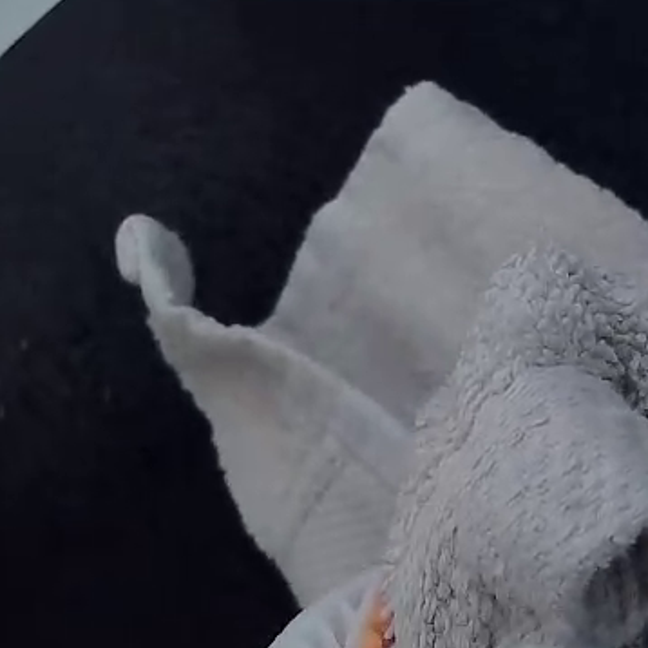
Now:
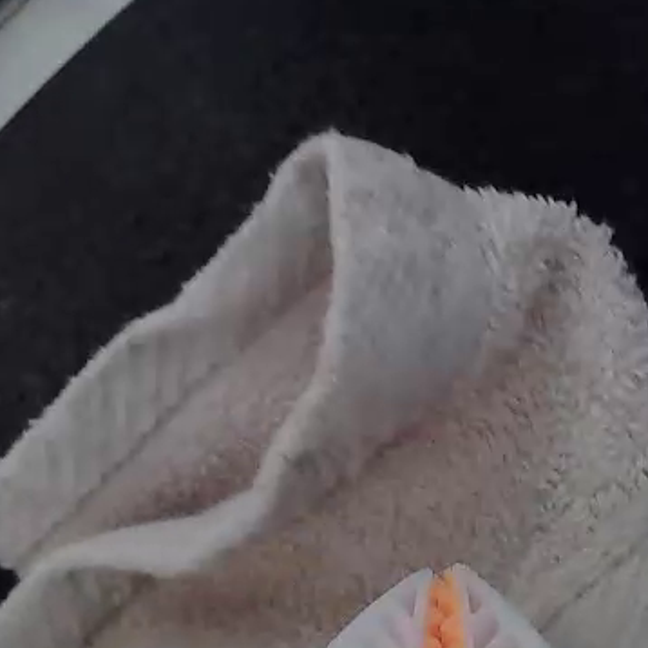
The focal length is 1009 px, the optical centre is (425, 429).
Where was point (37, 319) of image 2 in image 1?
[44, 219]
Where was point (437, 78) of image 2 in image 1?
[421, 12]
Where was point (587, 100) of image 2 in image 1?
[553, 28]
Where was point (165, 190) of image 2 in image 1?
[169, 106]
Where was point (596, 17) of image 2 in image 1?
out of view
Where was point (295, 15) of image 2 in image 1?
out of view
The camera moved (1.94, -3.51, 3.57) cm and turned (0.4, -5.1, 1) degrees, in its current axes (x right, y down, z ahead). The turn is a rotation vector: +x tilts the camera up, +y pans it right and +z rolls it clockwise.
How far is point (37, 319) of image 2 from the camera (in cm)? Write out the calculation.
In image 1: (44, 219)
Lens distortion: too large to triangulate
Depth by eye ≈ 30.7 cm
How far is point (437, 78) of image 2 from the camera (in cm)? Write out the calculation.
In image 1: (421, 12)
Lens distortion: too large to triangulate
Depth by eye ≈ 25.3 cm
